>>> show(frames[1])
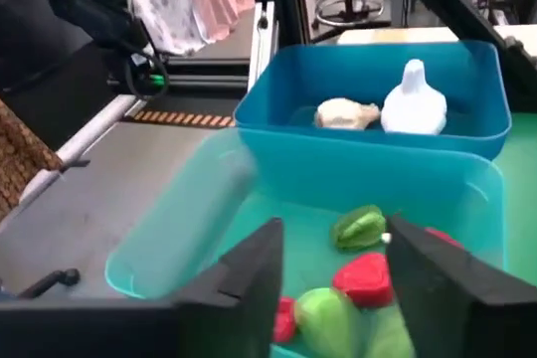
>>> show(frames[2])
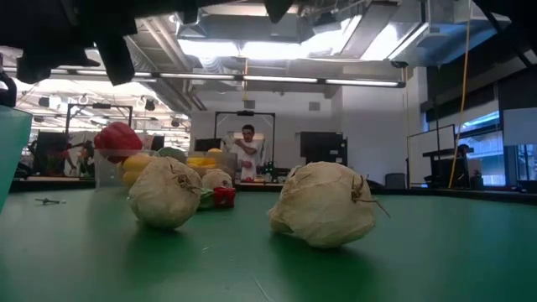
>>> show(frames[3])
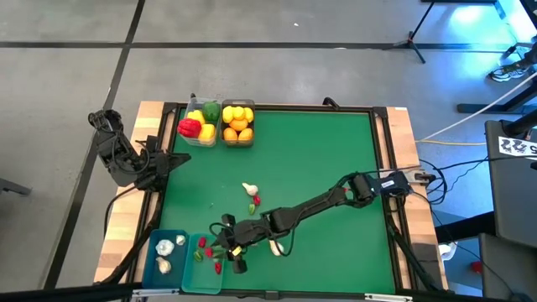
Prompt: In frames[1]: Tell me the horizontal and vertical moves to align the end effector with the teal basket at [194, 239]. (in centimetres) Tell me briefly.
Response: 8.1 cm left and 5.9 cm down, then it's aligned.

